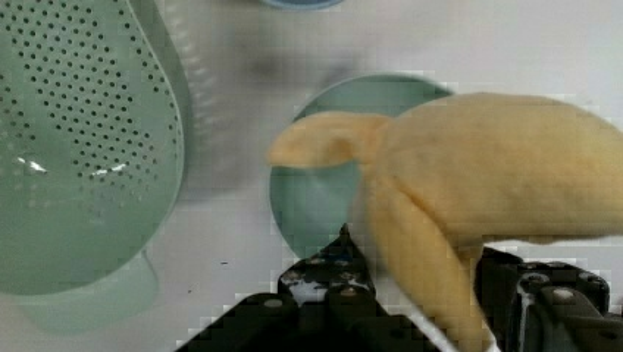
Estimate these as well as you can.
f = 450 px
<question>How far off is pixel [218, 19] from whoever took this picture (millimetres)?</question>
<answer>344</answer>
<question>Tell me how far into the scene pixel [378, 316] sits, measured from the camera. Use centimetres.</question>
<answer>10.0</answer>
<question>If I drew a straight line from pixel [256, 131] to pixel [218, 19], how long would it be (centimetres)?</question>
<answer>9.3</answer>
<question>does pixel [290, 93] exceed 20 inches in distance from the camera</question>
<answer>No.</answer>
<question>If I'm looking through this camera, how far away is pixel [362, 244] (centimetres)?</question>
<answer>14.5</answer>
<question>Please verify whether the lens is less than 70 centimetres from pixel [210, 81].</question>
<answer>Yes.</answer>
